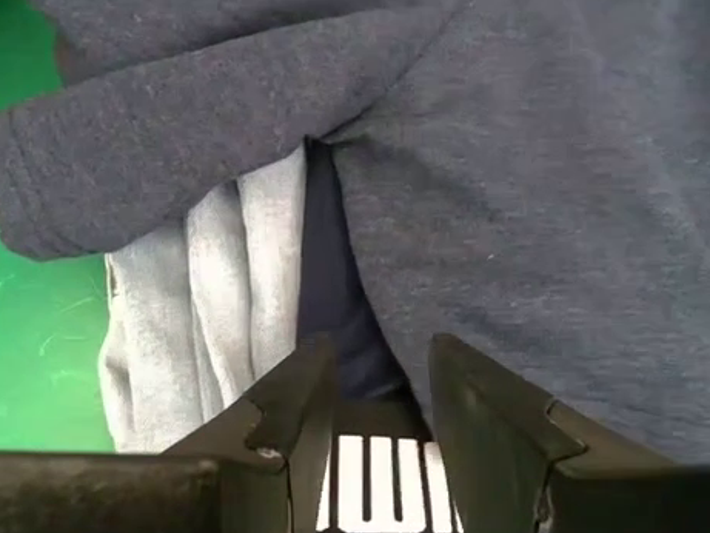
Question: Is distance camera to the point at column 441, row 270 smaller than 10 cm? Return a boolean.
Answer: False

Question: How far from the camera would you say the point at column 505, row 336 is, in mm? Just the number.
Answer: 166

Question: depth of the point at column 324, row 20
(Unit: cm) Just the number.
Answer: 16.5

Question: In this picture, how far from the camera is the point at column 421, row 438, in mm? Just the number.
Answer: 164

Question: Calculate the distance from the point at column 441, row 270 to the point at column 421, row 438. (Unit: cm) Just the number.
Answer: 5.5

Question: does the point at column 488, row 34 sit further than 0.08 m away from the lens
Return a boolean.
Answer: True

